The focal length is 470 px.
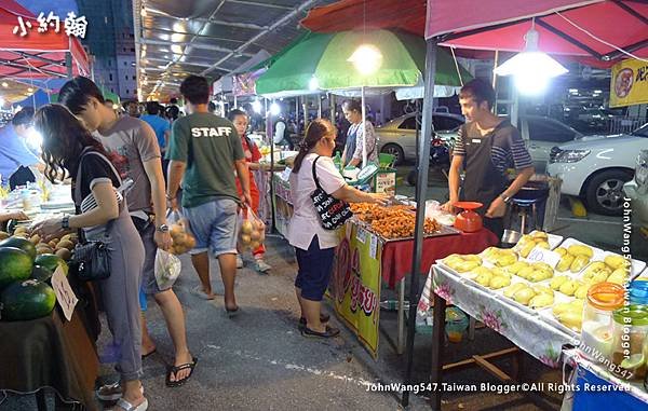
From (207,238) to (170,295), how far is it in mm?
1099

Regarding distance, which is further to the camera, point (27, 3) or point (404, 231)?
point (27, 3)

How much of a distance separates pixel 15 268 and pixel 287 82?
142 inches

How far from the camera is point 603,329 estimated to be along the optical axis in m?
1.79

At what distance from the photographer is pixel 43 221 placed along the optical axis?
2611 mm

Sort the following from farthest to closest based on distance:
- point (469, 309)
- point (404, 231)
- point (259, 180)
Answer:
point (259, 180)
point (404, 231)
point (469, 309)

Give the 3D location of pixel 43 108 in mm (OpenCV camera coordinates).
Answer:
(-1464, -508, 2443)

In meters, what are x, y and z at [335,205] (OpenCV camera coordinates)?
(0.09, 0.00, 3.71)

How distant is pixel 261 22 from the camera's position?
7363 millimetres

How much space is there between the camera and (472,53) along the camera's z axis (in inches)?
225

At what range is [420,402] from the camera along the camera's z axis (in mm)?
3146

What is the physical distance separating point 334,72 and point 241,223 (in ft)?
5.90

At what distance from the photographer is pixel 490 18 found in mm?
2332

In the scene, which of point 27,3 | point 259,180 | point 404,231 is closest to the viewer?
point 404,231

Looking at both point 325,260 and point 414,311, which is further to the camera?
point 325,260

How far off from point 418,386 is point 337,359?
698 millimetres

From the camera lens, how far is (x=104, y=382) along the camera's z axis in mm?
3373

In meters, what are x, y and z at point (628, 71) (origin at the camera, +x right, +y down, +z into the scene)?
(3.24, -1.43, 4.98)

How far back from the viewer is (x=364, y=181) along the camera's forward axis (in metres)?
5.12

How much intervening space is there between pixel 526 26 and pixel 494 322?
9.88 ft

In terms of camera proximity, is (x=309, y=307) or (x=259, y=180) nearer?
(x=309, y=307)

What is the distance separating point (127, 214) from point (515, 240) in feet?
9.94

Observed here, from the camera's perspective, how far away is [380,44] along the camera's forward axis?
4.85 metres
